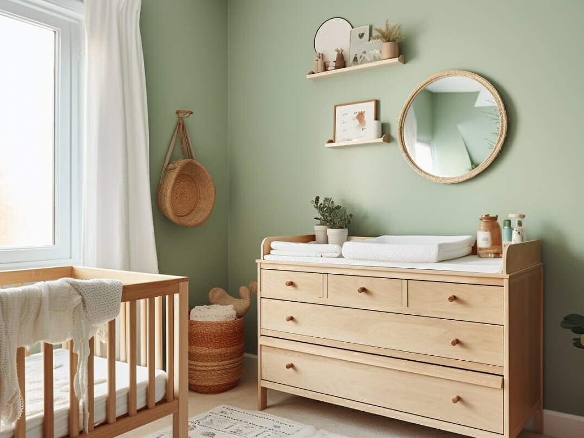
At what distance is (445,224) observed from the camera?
2514 mm

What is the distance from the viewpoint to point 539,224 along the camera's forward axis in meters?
2.27

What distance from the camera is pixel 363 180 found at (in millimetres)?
2771

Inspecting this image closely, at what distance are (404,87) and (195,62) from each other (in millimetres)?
1278

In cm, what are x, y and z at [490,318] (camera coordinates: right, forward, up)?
(73, 188, -37)

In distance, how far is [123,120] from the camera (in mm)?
2568

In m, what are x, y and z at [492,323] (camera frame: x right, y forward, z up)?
(0.74, 1.87, -0.38)

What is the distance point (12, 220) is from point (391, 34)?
6.58 feet

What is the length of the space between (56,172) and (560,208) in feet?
7.61

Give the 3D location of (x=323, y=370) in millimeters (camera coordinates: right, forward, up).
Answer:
(141, 2312, -683)

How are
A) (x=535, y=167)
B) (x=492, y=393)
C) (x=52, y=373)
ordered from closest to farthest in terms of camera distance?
(x=52, y=373) → (x=492, y=393) → (x=535, y=167)

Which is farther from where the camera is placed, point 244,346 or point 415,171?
point 244,346

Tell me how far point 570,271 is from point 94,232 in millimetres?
2157

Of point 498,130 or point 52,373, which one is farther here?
point 498,130

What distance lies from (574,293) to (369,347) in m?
0.92

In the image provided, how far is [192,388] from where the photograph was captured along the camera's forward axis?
2803mm

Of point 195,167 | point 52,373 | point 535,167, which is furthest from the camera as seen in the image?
point 195,167

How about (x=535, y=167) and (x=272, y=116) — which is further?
(x=272, y=116)

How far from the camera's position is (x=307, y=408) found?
2.55 m

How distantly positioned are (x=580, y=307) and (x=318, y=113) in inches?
65.1

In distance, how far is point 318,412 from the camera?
2.49 metres

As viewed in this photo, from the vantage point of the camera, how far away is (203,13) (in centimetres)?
315

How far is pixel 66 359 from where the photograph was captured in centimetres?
202
